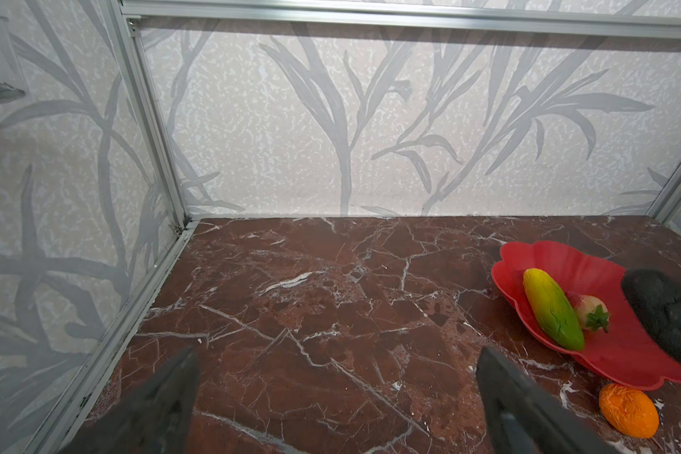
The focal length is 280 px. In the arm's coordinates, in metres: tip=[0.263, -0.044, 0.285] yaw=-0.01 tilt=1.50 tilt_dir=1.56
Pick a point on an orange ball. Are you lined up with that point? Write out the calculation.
Orange ball: at (625, 404)
Spot straight below the gripper: below the image
Error right in the image ≈ 0.340 m
Error up in the image ≈ 0.104 m
Image right, in the arm's axes = (cos(yaw), sin(yaw)) = (cos(-0.01), sin(-0.01)) = (1.000, -0.010)
Image up, in the arm's axes = (-sin(yaw), cos(yaw)) = (0.010, 1.000)
Move = error right * image right + error up * image up = 0.340 * (1.000, -0.010) + 0.104 * (0.010, 1.000) = (0.341, 0.101) m
Goal = tip + move = (0.263, -0.044) + (0.341, 0.101) = (0.604, 0.057) m
Distance to move = sqrt(0.341^2 + 0.101^2) = 0.356 m
Lined up (within 0.02 m)? 0.356 >= 0.02, so no
